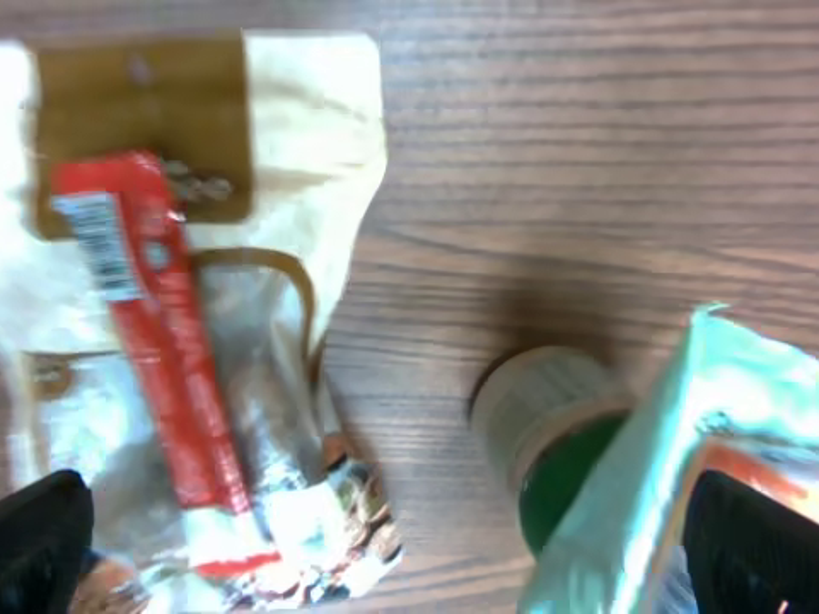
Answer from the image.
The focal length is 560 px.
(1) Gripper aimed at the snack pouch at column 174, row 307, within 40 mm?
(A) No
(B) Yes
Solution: (A) No
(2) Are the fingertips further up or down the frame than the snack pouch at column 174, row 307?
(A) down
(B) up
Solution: (A) down
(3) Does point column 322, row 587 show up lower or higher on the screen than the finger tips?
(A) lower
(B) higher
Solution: (A) lower
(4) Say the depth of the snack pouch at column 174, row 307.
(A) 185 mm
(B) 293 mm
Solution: (A) 185 mm
